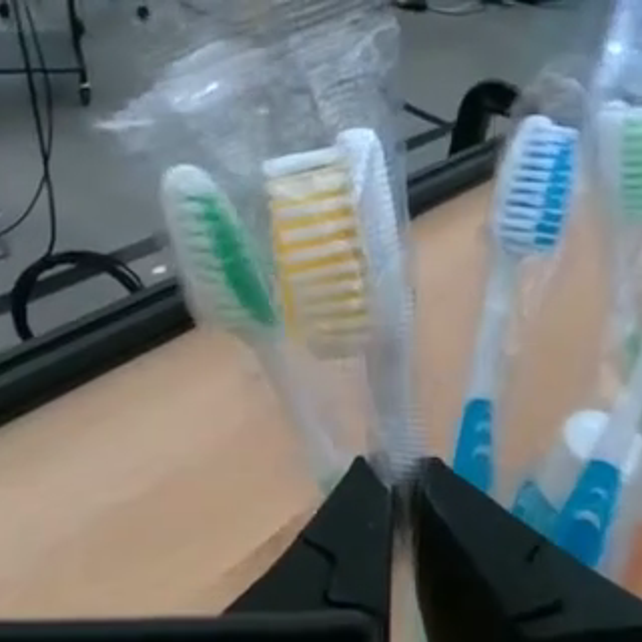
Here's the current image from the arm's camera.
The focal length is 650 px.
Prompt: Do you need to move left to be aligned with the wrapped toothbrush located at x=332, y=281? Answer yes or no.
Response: yes

